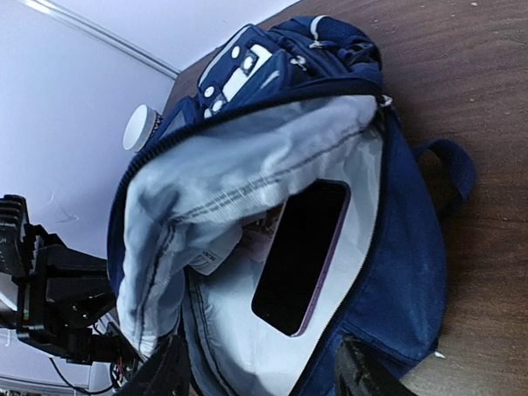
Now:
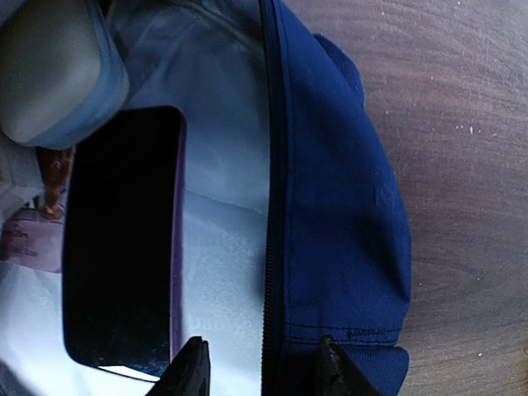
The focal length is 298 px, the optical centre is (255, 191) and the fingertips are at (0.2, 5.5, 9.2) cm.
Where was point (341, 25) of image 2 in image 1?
[467, 55]
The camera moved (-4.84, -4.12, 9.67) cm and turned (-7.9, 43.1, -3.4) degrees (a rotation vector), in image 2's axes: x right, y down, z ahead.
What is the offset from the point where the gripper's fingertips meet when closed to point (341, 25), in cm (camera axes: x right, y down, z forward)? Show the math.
Match in image 1: (467, 55)
Lens distortion: too large to triangulate
Depth by eye ≈ 20.3 cm
Right of the camera ≈ 6.7 cm
Down from the camera ≈ -13.0 cm
From the fingertips = (right, down, depth) - fingertips = (6.7, -13.0, 20.3) - (0.2, 5.5, 9.2) = (6.5, -18.5, 11.1) cm
Between the fingers? no
